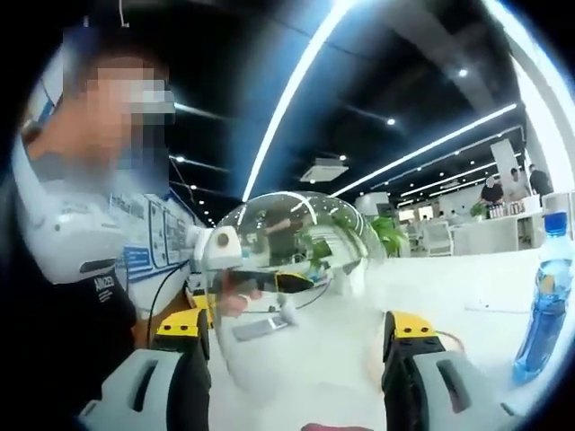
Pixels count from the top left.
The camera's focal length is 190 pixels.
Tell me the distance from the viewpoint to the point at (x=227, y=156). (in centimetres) 331.9cm
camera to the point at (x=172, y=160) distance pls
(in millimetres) 3075mm
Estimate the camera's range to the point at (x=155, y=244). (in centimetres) 247.3cm
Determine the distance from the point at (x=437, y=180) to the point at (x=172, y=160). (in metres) 6.750m
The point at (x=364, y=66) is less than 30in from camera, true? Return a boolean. false
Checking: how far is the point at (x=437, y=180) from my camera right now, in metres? 4.353m
